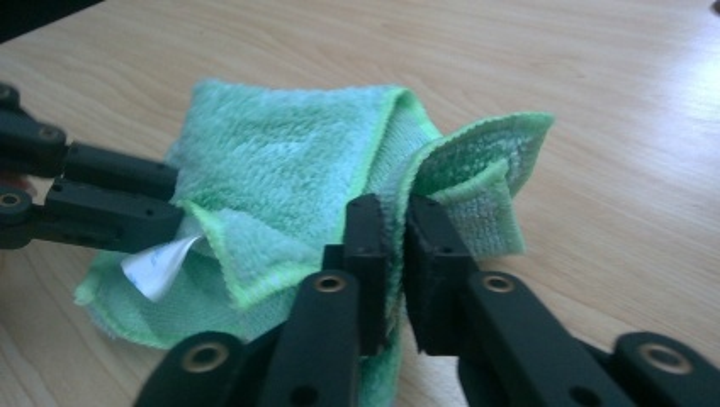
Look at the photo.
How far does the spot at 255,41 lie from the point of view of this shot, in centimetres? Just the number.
30.6

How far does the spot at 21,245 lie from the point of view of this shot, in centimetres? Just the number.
11.7

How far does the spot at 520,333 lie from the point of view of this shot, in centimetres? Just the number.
5.7

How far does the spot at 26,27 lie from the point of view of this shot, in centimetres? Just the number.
40.6

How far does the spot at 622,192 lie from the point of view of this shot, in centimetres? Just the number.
16.9

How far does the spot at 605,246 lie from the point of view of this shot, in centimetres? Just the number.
15.2

